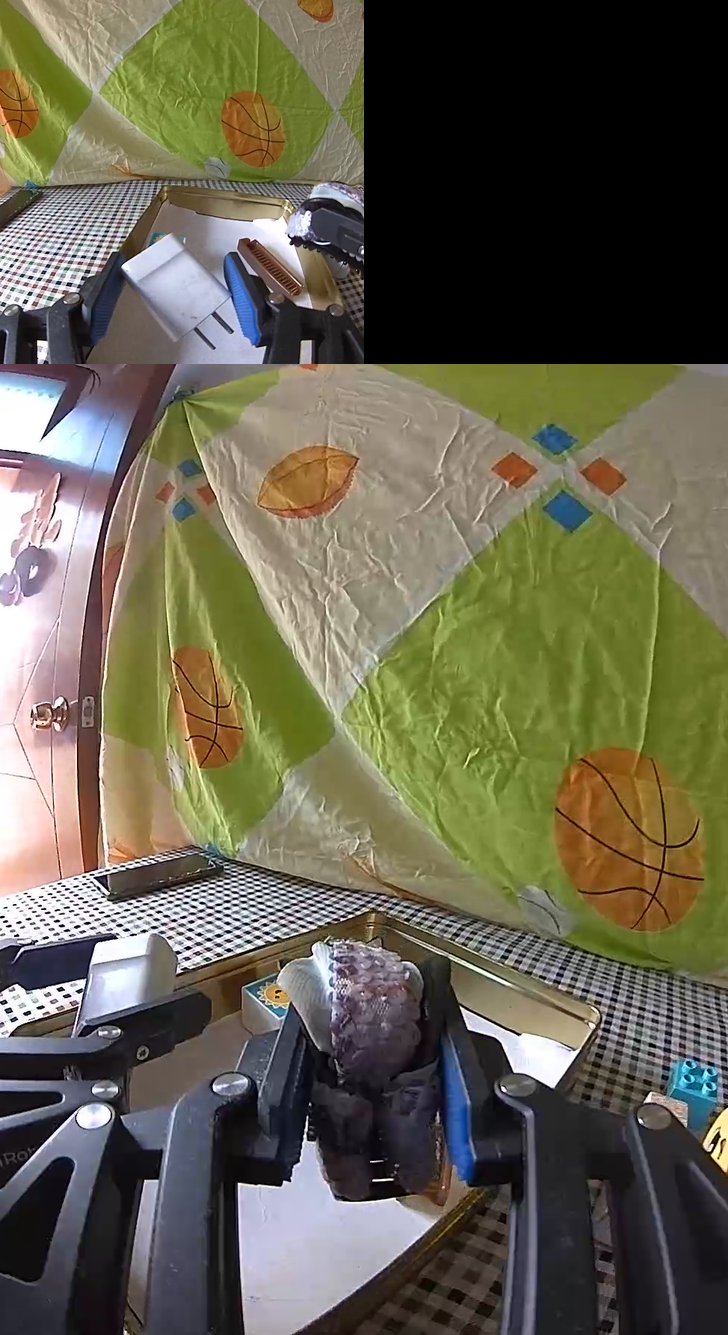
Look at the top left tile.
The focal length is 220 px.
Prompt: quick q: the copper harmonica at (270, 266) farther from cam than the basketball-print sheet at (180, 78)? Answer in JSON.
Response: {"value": false}

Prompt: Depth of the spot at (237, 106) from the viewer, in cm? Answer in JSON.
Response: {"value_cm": 39.6}

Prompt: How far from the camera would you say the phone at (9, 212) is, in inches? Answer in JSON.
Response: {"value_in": 12.0}

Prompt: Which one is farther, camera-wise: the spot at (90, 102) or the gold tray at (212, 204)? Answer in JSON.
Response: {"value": "spot at (90, 102)"}

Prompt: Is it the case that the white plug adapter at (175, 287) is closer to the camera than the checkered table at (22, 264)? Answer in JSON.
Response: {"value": true}

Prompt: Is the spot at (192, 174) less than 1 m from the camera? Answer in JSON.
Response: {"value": true}

